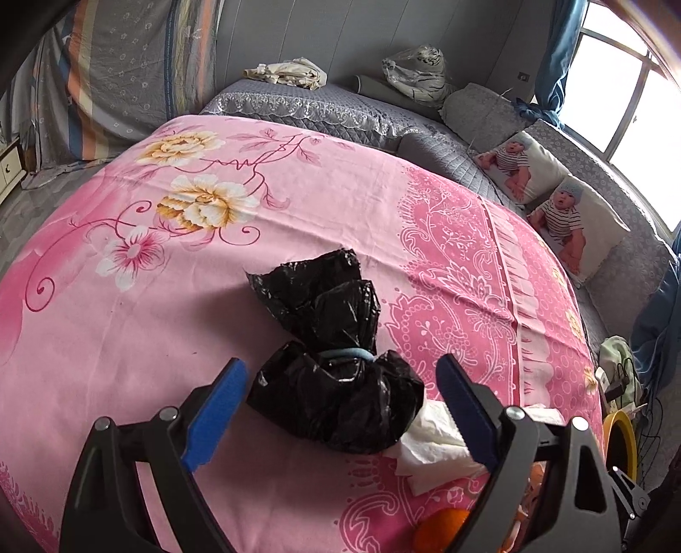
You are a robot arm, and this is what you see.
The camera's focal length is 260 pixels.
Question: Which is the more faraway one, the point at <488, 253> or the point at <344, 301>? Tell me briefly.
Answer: The point at <488, 253> is farther.

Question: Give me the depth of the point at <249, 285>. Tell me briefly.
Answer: Maybe 16.5cm.

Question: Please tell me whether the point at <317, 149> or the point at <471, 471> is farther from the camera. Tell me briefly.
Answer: It's the point at <317, 149>.

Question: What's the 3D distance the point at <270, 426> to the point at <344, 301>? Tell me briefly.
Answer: About 7.8cm apart.

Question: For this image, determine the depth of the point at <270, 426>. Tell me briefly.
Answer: The point at <270, 426> sits about 12.1cm away.

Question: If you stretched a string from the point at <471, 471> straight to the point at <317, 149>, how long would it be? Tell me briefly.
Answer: approx 36.0cm

